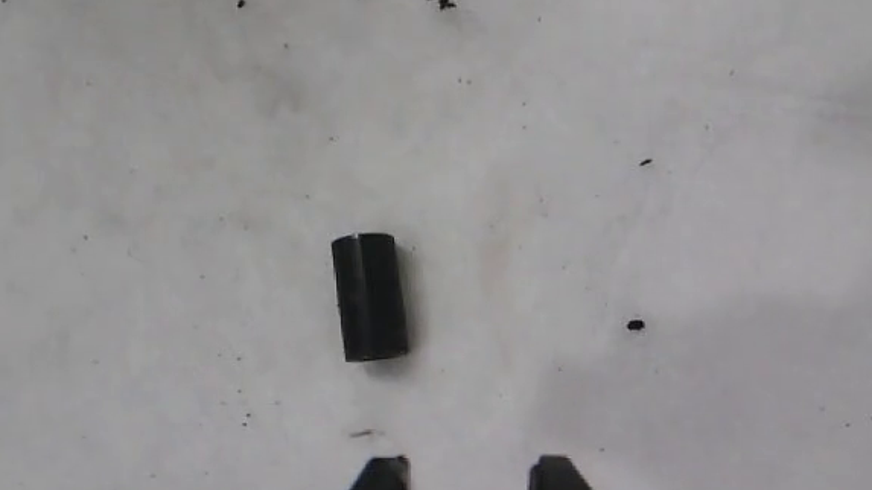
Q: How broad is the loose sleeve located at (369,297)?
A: 0.7 in
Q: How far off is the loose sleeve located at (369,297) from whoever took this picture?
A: 8.0 in
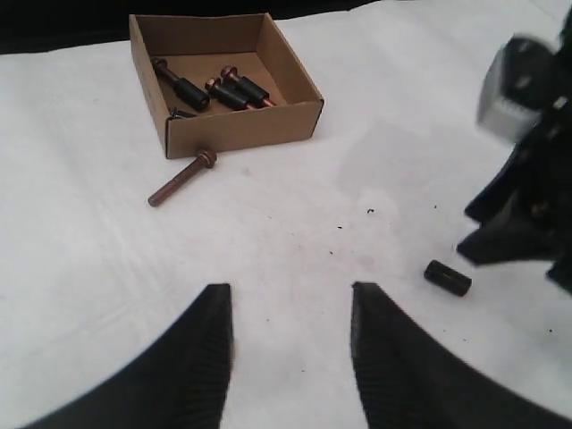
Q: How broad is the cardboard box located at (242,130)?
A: 6.0 in
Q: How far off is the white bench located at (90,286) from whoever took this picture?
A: 12.1 in
